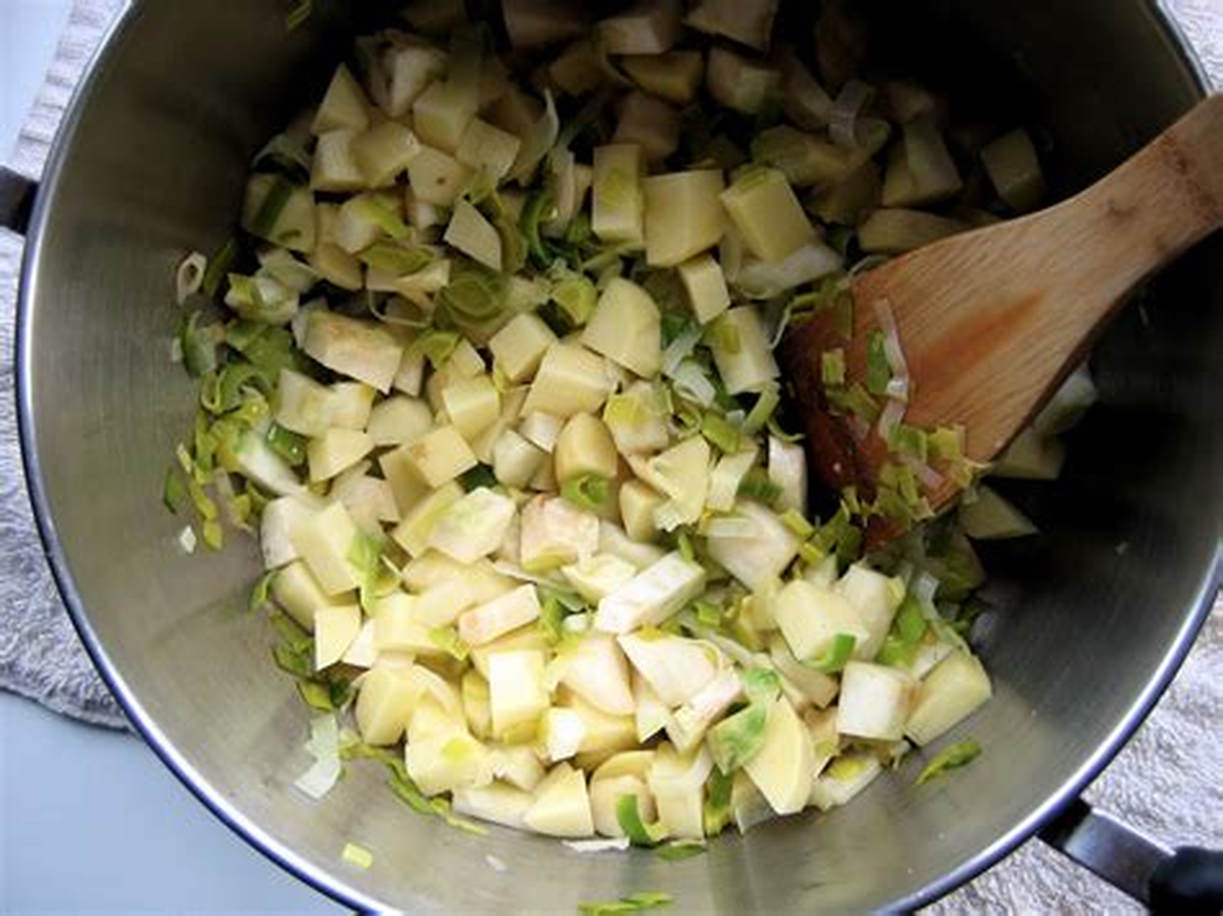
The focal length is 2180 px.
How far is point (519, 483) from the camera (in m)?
0.524
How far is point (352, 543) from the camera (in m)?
0.507
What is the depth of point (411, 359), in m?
0.521
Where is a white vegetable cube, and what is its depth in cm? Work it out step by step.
Location: (783, 759)
Edge pixels: (783, 697), (785, 814)
Size in the image = √((785 - 783)² + (814 - 697)²) = 117 px
Real size ≈ 2.6 cm
Distance from the camera = focal length × real size / size in the image = 2180 × 2.6 / 117 = 48.4 cm
